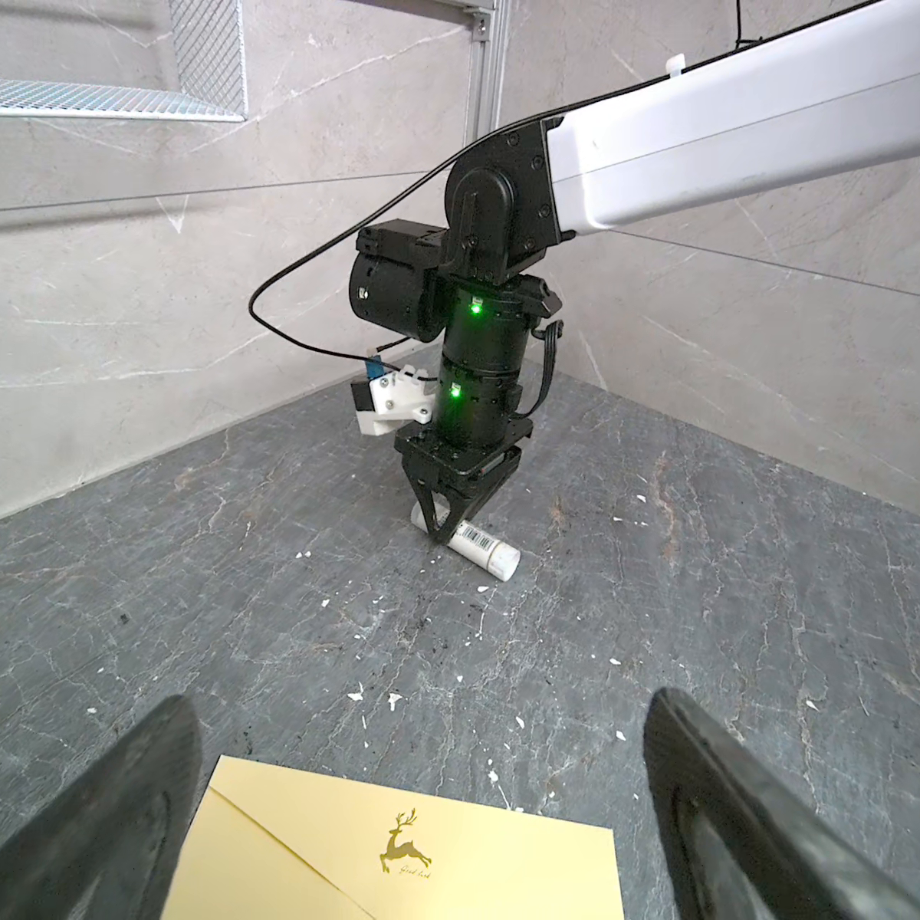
In the tool frame, the envelope at (298, 845) is offset from the fingertips by 0.06m to the left, 0.20m down and 0.09m forward.
Measured against the claw, the white glue stick at (497, 557) lies right.
Only counting the approach direction, the white glue stick at (497, 557) is forward of the fingertip plane by 0.27m.
